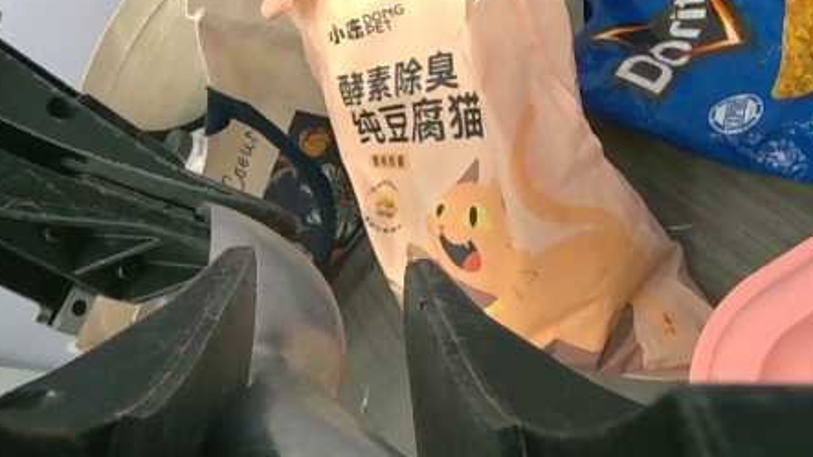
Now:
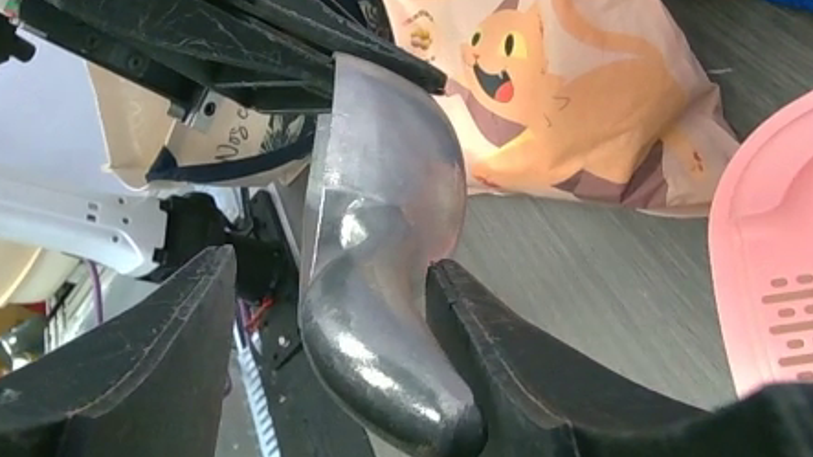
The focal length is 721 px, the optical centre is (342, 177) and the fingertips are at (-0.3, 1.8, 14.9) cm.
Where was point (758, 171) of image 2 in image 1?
[732, 345]
